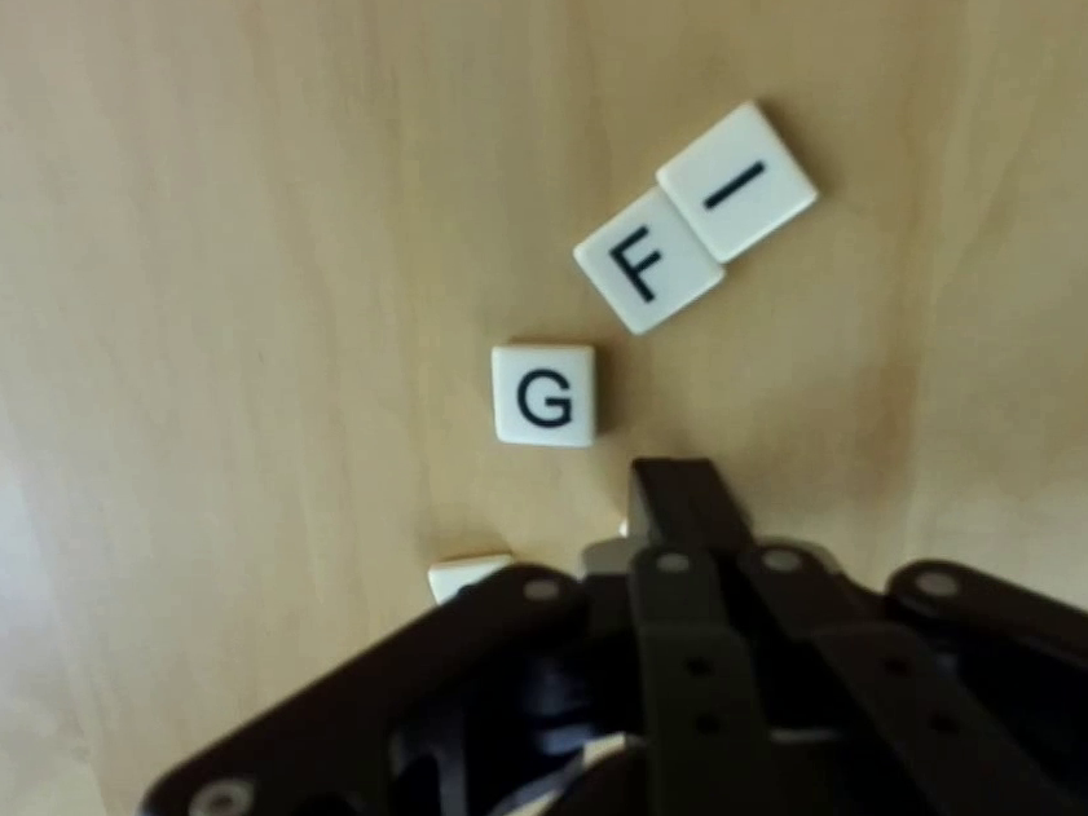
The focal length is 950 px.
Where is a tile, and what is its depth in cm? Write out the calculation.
Pixel: (735, 180)
Edge pixels: (686, 219), (786, 147)
Size in the image = √((786 - 686)² + (219 - 147)²) = 123 px
Physical size ≈ 1.8 cm
Depth = focal length × physical size / size in the image = 950 × 1.8 / 123 = 13.9 cm
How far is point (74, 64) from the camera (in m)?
0.177
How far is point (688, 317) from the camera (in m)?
0.163
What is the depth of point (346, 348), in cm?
18.4
